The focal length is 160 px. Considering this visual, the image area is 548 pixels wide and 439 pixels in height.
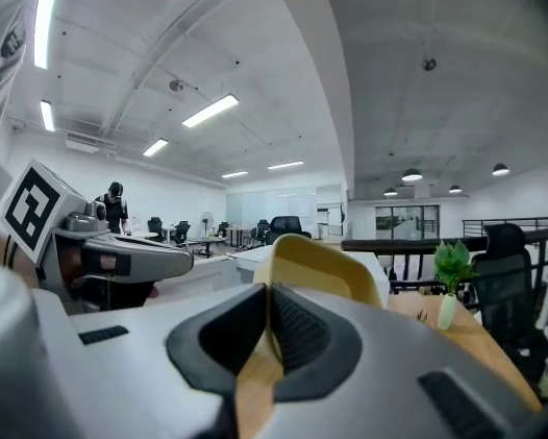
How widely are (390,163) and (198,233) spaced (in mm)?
7829

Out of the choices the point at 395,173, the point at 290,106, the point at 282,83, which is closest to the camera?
the point at 282,83

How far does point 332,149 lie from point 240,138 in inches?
124.77

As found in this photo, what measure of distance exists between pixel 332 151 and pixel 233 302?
232.09 inches

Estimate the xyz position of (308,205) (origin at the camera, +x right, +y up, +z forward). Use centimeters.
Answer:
(124.1, 47.4, 548.3)

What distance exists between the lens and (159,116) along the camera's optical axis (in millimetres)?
2925

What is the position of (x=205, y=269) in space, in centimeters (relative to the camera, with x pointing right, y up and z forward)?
(-18.6, -13.9, 40.2)

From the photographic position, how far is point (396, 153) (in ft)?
13.225

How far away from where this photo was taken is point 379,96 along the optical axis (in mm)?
2133

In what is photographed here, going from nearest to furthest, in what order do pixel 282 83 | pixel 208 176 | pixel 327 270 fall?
pixel 327 270, pixel 282 83, pixel 208 176

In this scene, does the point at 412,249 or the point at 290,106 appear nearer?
the point at 412,249

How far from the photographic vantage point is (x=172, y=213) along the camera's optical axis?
5.234 meters

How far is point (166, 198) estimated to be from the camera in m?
5.018

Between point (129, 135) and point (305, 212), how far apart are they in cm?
641.2

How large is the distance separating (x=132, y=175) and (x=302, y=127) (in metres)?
5.558

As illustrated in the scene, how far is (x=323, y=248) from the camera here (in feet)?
0.552

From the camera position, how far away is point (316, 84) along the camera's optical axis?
2351 mm

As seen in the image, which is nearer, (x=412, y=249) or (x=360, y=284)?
(x=360, y=284)

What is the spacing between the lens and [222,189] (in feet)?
22.575

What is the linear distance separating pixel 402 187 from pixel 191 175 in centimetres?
800.2

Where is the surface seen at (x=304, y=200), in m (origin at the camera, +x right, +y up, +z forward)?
(1.106, 0.668, 5.543)

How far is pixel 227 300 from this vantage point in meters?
0.083

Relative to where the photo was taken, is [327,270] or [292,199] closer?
[327,270]
